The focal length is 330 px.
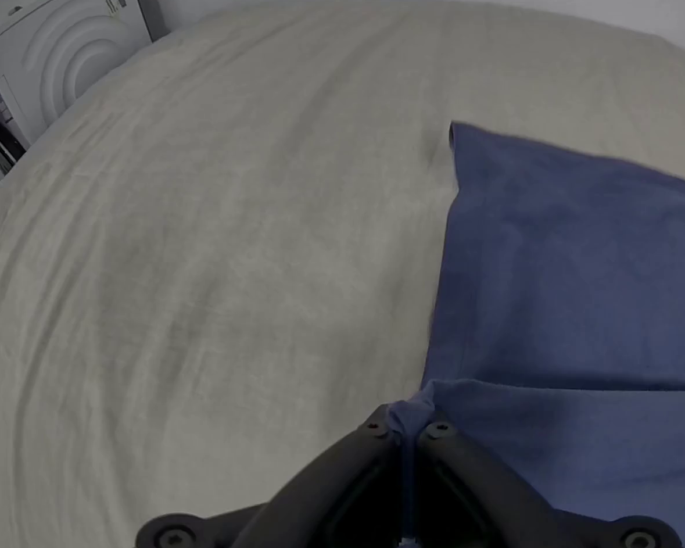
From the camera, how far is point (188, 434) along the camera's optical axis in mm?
141

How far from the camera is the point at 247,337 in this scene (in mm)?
163

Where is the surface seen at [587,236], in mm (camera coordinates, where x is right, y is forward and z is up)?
(134, 147, 20)

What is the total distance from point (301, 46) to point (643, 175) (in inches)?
17.40

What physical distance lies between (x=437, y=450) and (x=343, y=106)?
26.9 centimetres

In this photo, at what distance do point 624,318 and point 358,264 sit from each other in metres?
0.141

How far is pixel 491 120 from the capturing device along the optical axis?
22.3 centimetres

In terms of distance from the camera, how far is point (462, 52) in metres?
0.316

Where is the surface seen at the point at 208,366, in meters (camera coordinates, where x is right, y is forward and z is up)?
(-0.070, 0.158, -0.047)

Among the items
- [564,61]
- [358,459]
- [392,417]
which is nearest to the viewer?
[358,459]

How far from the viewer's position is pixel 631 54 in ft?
1.065

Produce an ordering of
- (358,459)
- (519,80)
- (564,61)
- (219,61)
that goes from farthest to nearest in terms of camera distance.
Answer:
(219,61)
(564,61)
(519,80)
(358,459)

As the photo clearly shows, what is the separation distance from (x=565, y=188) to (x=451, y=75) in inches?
7.23

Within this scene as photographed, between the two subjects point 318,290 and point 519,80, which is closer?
point 318,290

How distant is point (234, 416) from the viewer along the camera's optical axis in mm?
142

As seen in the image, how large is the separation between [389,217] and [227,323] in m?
0.107

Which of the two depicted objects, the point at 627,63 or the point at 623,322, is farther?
the point at 627,63

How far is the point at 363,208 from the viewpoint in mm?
193

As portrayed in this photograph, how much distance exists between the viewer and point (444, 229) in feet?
0.574

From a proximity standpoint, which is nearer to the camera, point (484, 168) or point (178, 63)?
point (484, 168)

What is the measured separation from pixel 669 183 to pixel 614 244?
0.347ft

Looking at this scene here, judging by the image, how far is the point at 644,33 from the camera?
1.439 feet

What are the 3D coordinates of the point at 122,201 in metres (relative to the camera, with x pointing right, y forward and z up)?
(-0.199, 0.253, 0.060)
